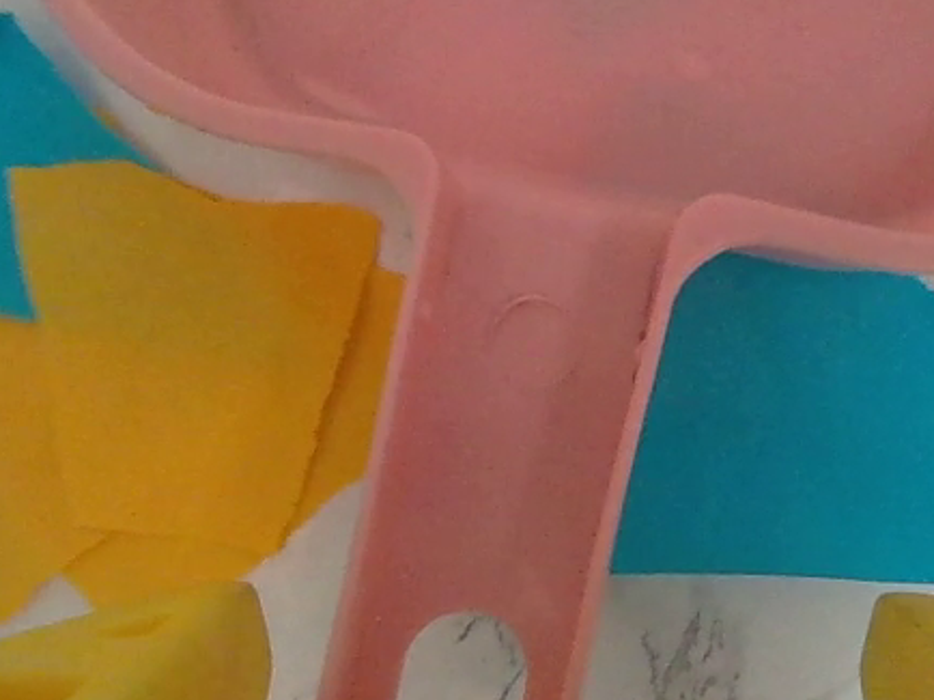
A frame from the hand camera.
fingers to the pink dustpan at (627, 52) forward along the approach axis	54 millimetres
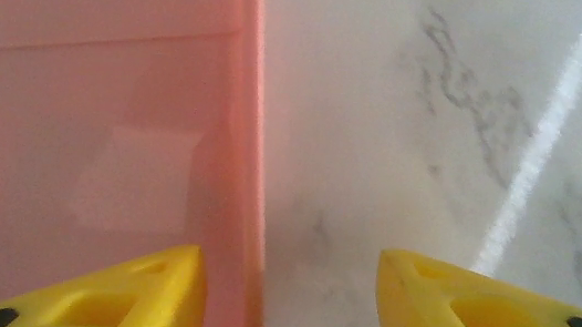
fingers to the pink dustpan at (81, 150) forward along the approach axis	22 millimetres
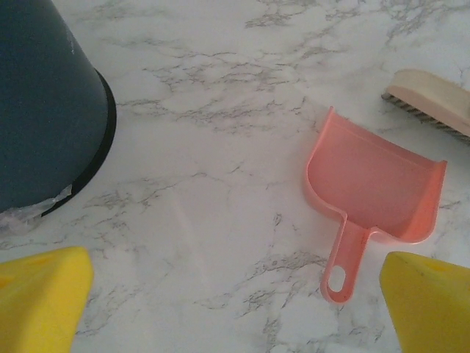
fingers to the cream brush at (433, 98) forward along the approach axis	220 millimetres
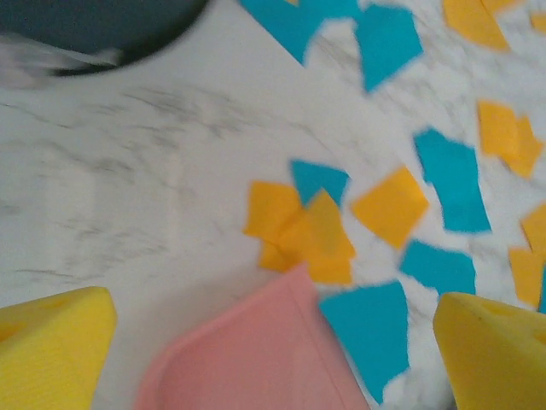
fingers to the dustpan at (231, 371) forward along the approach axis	57 millimetres
